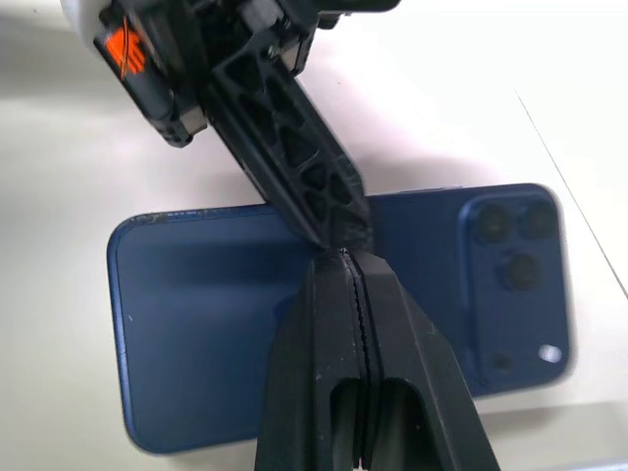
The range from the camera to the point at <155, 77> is 4.2 inches.
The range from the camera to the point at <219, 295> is 4.2 inches.
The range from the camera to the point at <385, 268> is 3.1 inches.
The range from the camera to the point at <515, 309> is 4.9 inches.
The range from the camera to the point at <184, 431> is 4.1 inches.
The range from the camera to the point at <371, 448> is 2.5 inches.
